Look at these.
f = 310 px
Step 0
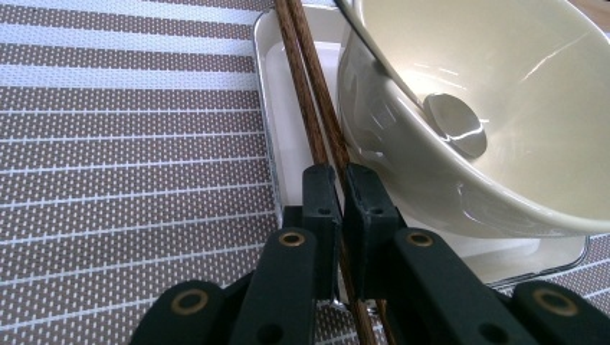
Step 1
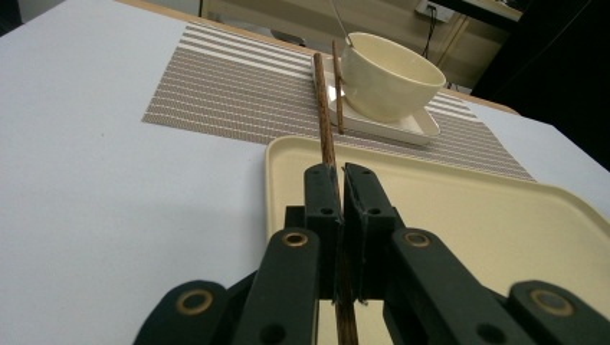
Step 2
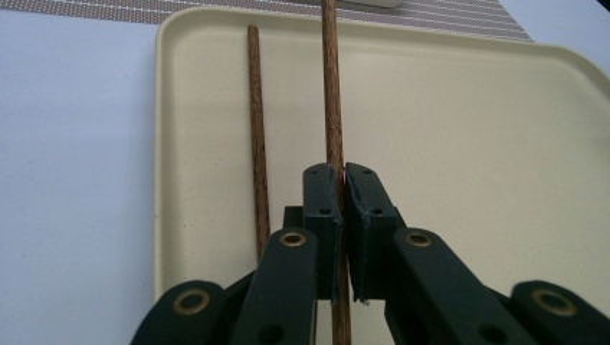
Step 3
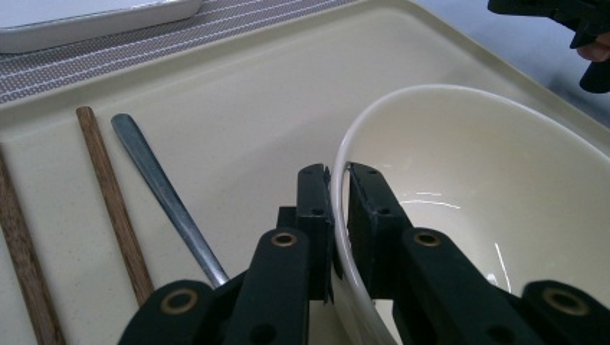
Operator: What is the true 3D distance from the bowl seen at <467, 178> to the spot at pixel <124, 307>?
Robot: Somewhere around 7 inches.
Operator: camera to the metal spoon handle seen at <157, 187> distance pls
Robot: Looks like 6 inches.
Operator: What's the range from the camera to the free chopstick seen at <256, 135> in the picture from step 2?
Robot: Depth: 6 inches.
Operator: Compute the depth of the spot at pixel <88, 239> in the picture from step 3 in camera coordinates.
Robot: About 5 inches.
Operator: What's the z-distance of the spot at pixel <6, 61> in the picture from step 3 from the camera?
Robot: 7 inches.
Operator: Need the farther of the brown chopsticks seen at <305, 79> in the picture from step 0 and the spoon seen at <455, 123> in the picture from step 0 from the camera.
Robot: Looks like the spoon.
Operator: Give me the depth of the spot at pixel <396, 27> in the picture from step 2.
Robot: Close to 9 inches.
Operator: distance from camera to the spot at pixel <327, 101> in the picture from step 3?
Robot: About 8 inches.
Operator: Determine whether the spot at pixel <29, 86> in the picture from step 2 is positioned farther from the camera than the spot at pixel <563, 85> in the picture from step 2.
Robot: no
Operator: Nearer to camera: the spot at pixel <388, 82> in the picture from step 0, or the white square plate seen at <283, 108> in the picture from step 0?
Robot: The spot at pixel <388, 82> in the picture from step 0 is closer to the camera.
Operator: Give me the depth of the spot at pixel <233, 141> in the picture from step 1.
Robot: The camera is 10 inches from the spot at pixel <233, 141> in the picture from step 1.
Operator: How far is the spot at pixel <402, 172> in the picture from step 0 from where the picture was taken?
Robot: Roughly 4 inches from the viewpoint.
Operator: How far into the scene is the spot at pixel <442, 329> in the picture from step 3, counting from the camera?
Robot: About 2 inches from the camera.
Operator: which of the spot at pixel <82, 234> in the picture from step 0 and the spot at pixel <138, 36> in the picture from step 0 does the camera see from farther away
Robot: The spot at pixel <138, 36> in the picture from step 0 sits farther back.
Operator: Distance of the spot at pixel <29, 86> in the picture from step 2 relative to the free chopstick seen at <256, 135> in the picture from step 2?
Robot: About 4 inches, straight-line.
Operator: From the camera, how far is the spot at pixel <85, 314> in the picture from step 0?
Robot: 4 inches from the camera.
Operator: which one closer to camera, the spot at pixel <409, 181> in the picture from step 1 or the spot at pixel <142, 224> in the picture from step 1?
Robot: That's the spot at pixel <142, 224> in the picture from step 1.
